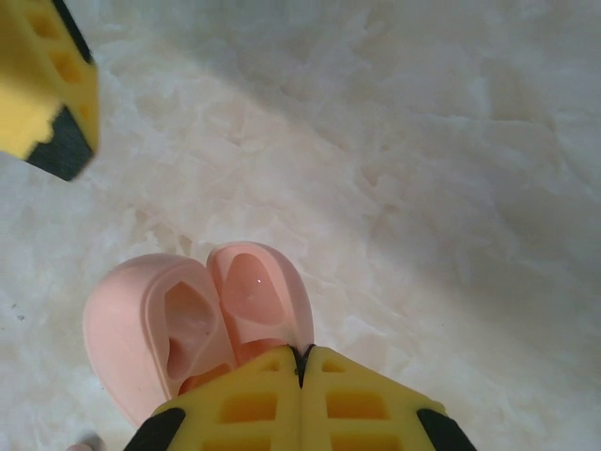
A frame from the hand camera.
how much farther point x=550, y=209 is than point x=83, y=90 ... 7.6 centimetres.
